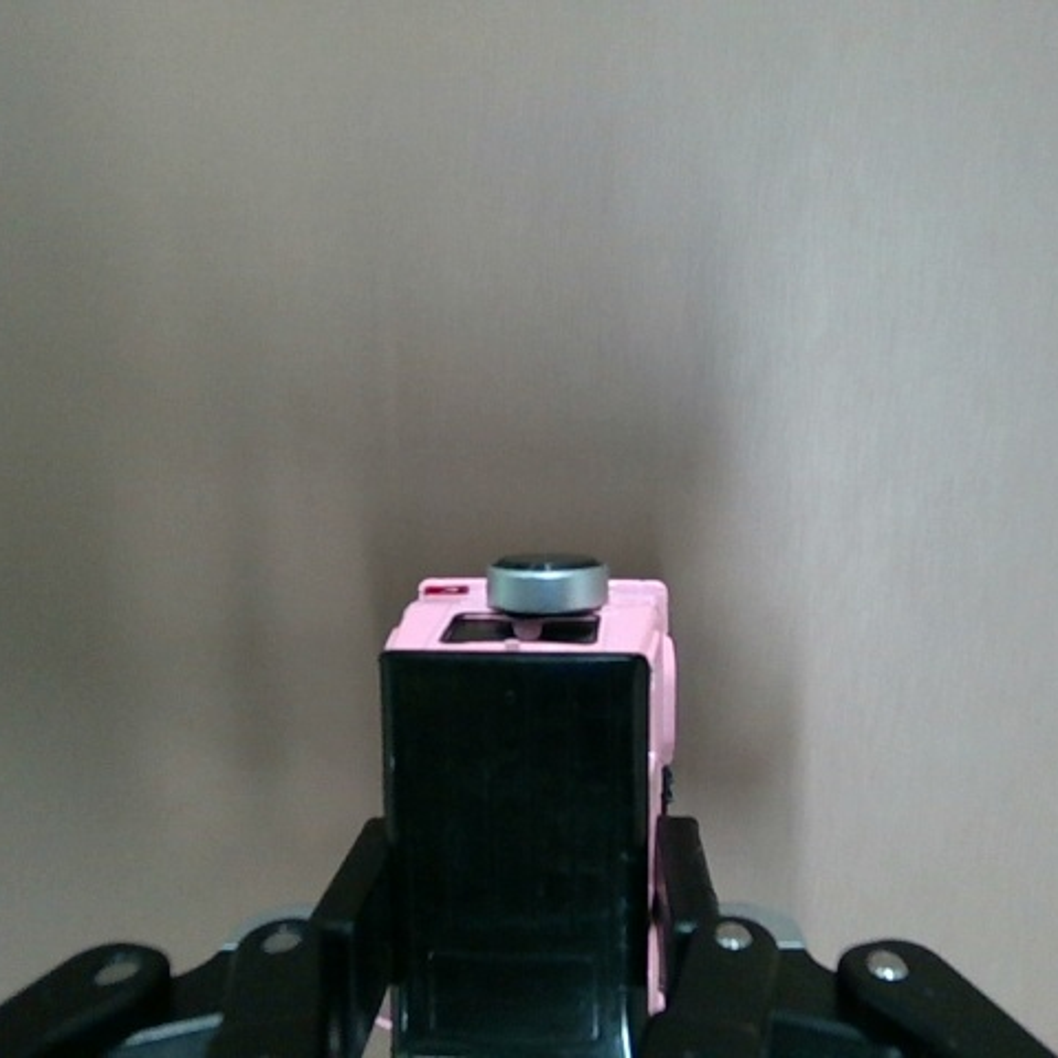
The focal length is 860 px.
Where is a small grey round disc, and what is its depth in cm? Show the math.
Position in the image: (538, 585)
Endpoints: (488, 584), (607, 584)
Apparent size = 607 − 488 = 119 px
Real size ≈ 2.0 cm
Distance = focal length × real size ÷ apparent size = 860 × 2.0 ÷ 119 = 14.5 cm
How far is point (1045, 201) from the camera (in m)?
0.158
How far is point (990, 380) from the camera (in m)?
0.162
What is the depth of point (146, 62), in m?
0.170
